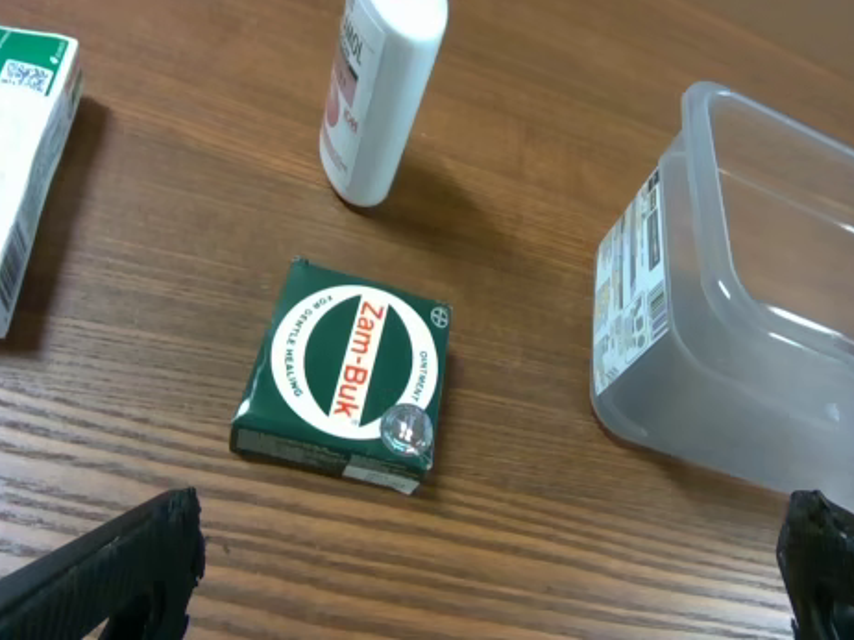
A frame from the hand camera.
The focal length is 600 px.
sideways alignment to the small white bottle @ column 376, row 54 = Left by 4.1 centimetres
the green Zam-Buk box @ column 339, row 409 L-R distance from jaws = Left by 4.8 centimetres
TCP approach offset of the small white bottle @ column 376, row 54 = 15.4 centimetres
